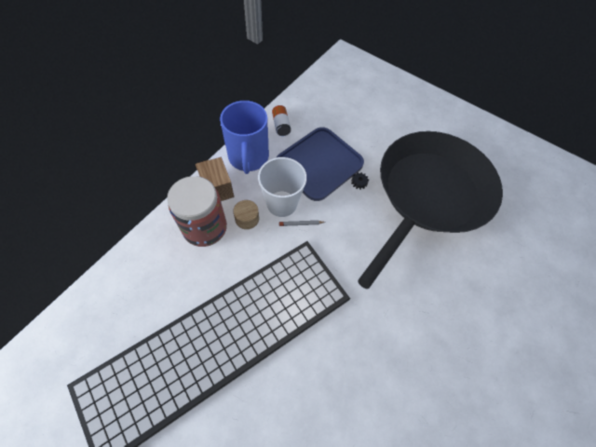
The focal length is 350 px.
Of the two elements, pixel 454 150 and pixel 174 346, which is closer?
pixel 174 346

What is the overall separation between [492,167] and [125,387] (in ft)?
2.50

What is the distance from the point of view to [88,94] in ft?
6.62

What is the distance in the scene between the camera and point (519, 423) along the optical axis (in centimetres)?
53.4

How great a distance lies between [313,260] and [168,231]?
27.6 centimetres

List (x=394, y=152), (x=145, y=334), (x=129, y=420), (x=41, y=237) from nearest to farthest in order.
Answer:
(x=129, y=420) → (x=145, y=334) → (x=394, y=152) → (x=41, y=237)

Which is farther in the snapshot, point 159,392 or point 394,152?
point 394,152

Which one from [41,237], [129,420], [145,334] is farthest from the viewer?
[41,237]

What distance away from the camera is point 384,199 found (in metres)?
0.71

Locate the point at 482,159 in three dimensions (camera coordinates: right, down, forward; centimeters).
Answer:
(37.9, -13.1, 72.0)

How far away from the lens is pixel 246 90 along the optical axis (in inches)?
82.35

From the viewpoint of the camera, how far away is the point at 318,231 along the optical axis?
670 mm

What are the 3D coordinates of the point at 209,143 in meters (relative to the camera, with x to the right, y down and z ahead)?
(-0.475, -0.430, 1.894)

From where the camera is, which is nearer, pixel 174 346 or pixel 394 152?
pixel 174 346

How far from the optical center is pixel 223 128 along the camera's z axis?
640 mm

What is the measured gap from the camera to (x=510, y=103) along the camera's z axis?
7.045ft

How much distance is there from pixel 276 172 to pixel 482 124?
20.41 inches

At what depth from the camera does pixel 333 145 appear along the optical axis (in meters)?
0.77

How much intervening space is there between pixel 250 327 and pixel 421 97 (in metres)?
0.67

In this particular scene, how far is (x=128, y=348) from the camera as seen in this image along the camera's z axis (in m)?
0.54

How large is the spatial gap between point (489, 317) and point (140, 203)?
157.3 centimetres

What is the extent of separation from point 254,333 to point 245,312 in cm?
3.9

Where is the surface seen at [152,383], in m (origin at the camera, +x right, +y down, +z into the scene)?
(-0.216, 0.237, 0.521)
